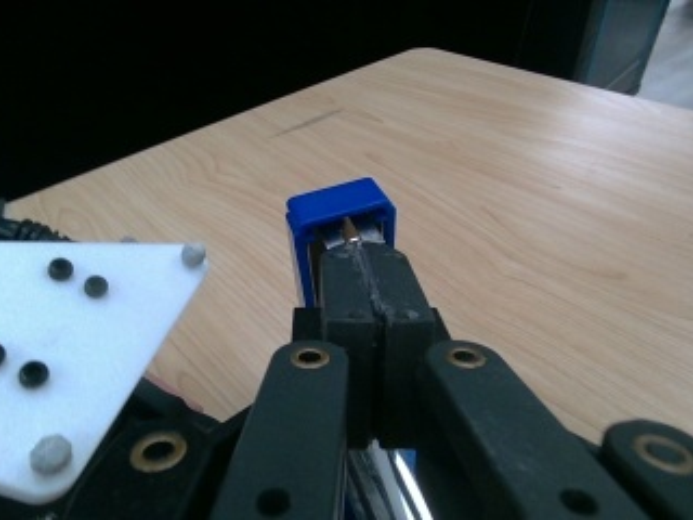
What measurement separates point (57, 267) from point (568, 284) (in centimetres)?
26.1

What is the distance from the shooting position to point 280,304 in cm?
27.3

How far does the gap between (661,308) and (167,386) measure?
0.854 feet

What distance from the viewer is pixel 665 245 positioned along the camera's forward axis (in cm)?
29.4

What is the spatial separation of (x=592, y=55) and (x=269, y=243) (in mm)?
1429

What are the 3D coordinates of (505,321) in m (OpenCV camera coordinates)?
(0.084, 0.033, 0.255)

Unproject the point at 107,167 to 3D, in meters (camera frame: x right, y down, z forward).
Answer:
(-0.216, -0.083, 0.413)

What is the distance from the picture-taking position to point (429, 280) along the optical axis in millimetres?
282

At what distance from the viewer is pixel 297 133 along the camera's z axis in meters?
0.441

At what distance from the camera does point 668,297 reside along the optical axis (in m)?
0.262

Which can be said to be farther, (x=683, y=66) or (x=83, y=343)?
(x=683, y=66)

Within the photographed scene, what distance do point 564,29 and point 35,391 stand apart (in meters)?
1.483

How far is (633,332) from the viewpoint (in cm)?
24.6

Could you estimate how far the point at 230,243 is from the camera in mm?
319

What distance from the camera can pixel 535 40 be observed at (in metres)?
1.275

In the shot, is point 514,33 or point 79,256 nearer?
point 79,256

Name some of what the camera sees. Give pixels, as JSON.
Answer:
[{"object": "raised blue lid", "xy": [341, 217]}]

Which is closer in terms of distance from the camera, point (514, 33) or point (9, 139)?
point (9, 139)
